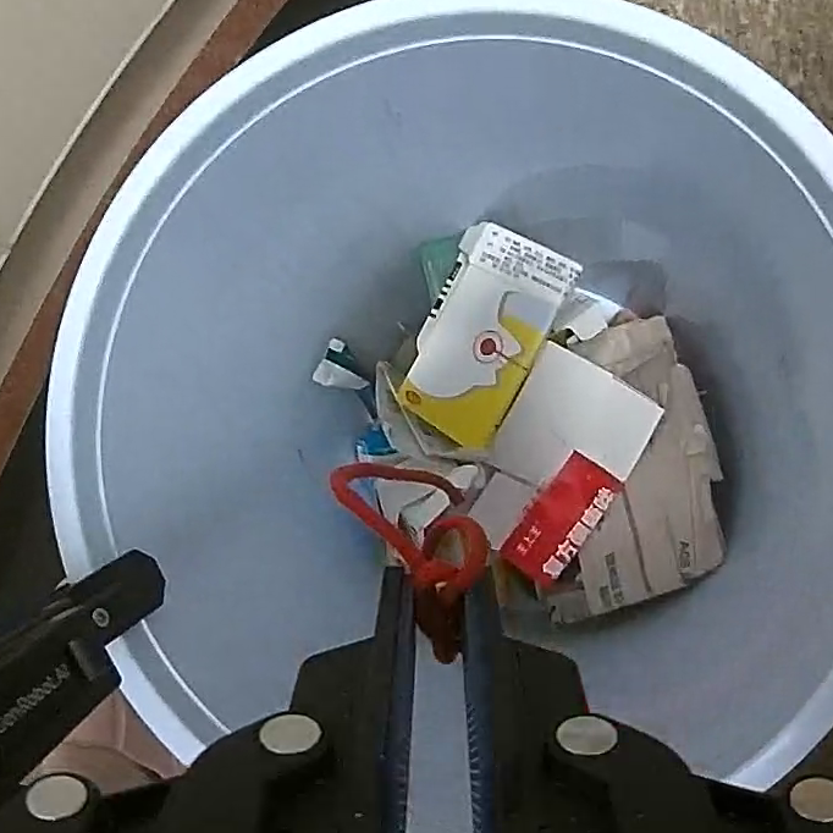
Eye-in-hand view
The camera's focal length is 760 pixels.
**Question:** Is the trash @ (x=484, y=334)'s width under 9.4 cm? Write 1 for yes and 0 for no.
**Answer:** 1

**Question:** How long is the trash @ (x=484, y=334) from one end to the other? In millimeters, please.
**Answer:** Approx. 91 mm

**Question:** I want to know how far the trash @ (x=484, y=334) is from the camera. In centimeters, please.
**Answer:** Approx. 32.3 cm

